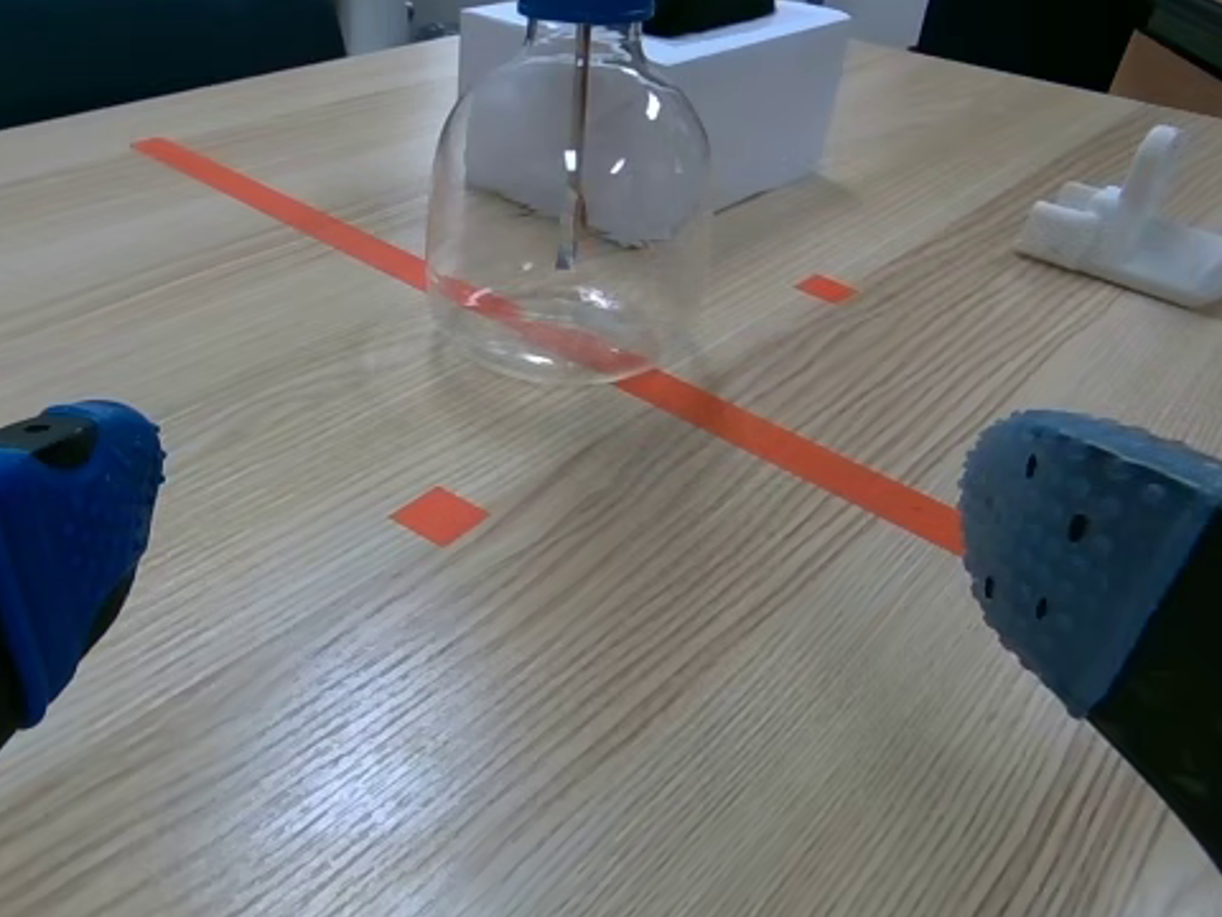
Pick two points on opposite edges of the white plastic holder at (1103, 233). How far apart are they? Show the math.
Real span ≈ 6.2 cm
Edges: (1131, 286), (1181, 131)
Span in pixels = sqrt((1181 - 1131)^2 + (286 - 131)^2) = 163 px
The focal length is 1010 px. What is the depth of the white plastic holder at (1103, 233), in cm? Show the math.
Depth = focal length * real span / span in pixels = 1010 * 6.2 / 163 = 38.4 cm
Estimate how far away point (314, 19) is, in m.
0.731
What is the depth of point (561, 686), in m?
0.227
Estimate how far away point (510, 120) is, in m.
0.295
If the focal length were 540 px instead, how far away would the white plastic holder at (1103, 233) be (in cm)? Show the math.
Depth = focal length * real span / span in pixels = 540 * 6.2 / 163 = 20.5 cm
